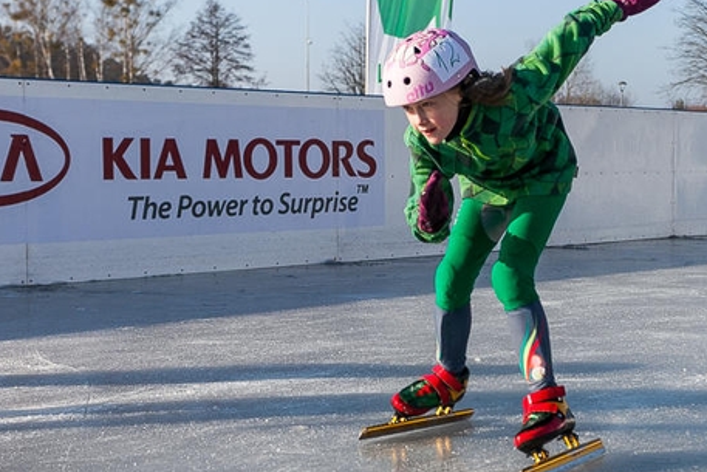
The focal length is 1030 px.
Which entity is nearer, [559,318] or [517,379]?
[517,379]

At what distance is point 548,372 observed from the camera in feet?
11.7

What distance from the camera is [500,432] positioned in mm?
3978

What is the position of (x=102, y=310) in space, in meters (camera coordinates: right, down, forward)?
(-1.81, 0.53, 7.51)

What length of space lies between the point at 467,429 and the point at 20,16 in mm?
30436

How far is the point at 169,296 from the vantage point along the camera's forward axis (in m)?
8.23

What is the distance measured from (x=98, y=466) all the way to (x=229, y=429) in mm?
642

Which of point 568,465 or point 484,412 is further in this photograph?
point 484,412

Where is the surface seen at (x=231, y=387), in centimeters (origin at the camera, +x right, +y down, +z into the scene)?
(-58, 71, 490)

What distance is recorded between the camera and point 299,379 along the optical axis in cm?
502

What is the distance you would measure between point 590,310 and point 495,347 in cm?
166

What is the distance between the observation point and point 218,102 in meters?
9.99

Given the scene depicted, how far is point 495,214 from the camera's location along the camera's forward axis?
3801 millimetres

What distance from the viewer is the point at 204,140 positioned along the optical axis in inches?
388

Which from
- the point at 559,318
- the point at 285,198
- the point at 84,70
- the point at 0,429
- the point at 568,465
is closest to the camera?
the point at 568,465

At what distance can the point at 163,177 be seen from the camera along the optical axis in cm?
956

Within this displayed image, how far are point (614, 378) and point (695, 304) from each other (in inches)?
114

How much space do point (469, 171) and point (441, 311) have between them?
24.1 inches

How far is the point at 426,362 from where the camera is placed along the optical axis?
5408 mm

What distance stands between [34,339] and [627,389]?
3.58 metres

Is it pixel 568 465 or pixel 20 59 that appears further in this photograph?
pixel 20 59

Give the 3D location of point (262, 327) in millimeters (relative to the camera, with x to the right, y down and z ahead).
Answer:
(-589, 588, 6688)

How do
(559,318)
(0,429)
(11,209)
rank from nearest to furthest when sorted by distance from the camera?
(0,429), (559,318), (11,209)
